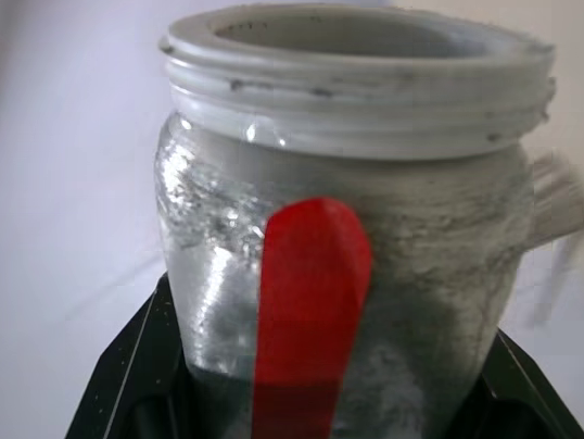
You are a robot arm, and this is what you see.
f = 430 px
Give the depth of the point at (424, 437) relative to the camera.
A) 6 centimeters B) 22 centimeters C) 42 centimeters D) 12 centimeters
A) 6 centimeters
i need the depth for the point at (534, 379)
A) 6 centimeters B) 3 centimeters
A) 6 centimeters
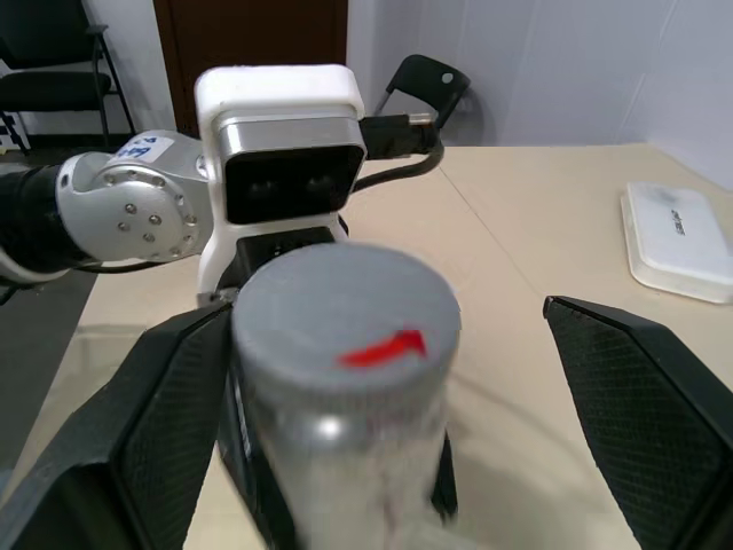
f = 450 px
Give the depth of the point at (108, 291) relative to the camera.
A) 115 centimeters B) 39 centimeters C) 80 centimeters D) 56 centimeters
B) 39 centimeters
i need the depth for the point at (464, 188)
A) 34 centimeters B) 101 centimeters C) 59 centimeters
C) 59 centimeters
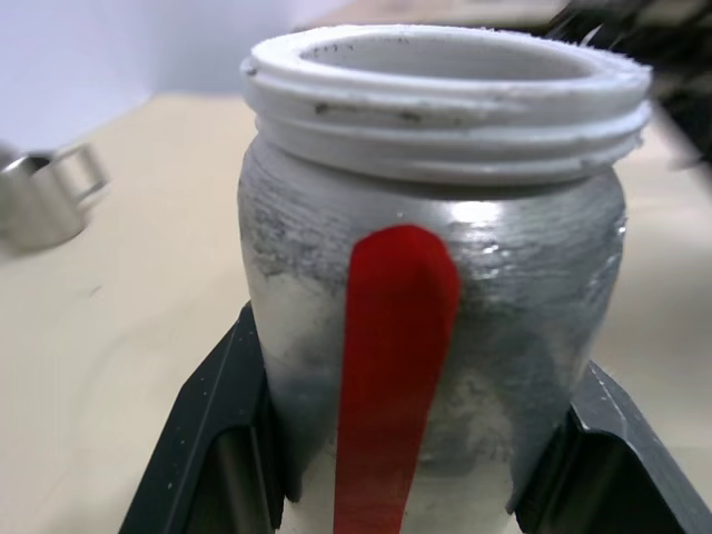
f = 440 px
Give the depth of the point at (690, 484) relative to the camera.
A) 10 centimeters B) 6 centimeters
B) 6 centimeters
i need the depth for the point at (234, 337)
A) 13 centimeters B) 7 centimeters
B) 7 centimeters
